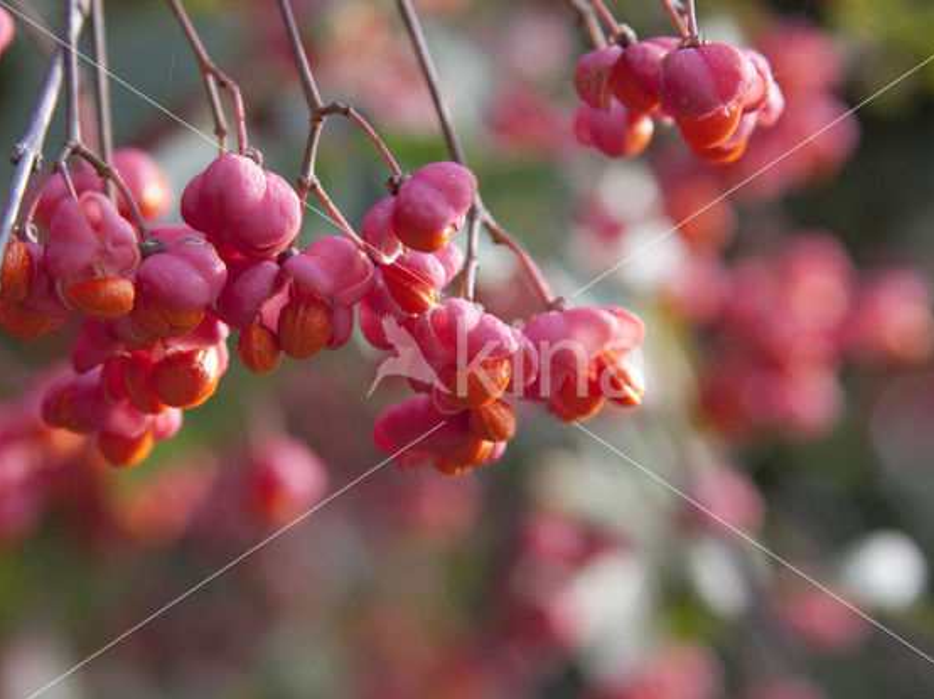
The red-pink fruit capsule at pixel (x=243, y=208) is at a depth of 7.5 inches.
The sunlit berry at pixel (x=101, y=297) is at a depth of 7.4 inches.
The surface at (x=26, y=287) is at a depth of 7.5 inches.
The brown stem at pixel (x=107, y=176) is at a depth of 7.7 inches.
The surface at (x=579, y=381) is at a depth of 8.2 inches.
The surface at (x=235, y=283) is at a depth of 7.8 inches.
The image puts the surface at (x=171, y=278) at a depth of 7.4 inches.
